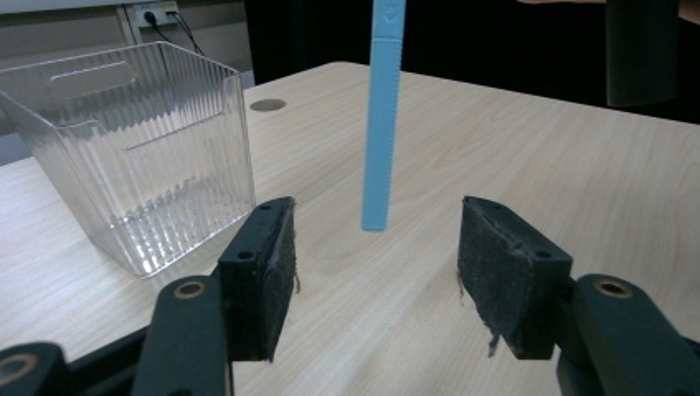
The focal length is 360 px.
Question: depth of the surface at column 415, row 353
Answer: 18.2 centimetres from the camera.

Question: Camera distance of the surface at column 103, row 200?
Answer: 18.8 centimetres or so.

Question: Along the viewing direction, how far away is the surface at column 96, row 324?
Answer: Its depth is about 19.7 centimetres.

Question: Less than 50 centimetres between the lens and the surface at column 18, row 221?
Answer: Yes.

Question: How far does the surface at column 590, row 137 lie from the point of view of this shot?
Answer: Estimated at 38.9 centimetres.

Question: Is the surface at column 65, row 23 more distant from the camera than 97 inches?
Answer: No.

